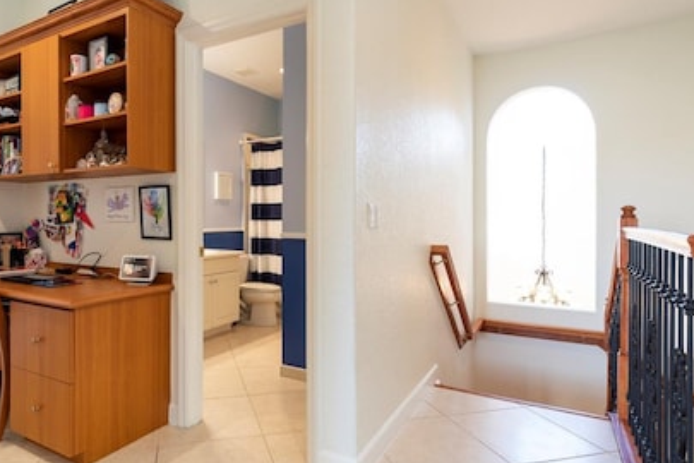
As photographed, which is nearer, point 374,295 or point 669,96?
point 374,295

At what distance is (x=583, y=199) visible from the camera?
15.3ft

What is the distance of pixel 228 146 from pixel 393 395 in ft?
11.9

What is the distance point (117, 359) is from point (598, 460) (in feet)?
7.41

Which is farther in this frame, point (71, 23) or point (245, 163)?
point (245, 163)

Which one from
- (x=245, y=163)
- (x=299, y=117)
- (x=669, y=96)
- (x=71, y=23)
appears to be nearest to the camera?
(x=71, y=23)

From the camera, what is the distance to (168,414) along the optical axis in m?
2.21

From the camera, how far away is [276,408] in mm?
2536

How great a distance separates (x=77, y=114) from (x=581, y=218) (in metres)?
4.43

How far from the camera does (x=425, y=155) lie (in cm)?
287

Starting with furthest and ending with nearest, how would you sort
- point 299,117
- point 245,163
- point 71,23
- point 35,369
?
point 245,163 > point 299,117 > point 71,23 > point 35,369

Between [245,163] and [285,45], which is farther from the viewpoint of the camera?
[245,163]

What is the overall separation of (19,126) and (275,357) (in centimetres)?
242

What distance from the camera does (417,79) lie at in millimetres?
2708

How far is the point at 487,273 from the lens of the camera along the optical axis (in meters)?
4.64

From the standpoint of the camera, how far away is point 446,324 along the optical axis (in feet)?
11.8

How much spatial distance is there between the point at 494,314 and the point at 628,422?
2.17m

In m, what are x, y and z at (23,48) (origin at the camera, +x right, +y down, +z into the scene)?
(-1.84, -1.04, 2.27)

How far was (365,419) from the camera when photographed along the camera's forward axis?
197 cm

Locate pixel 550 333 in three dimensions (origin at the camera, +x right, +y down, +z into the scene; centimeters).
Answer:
(177, 93, 434)

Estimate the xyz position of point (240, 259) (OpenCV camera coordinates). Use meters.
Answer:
(-1.14, 0.30, 4.51)

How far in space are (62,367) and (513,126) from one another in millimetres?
4545

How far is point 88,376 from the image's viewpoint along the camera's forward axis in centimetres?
177
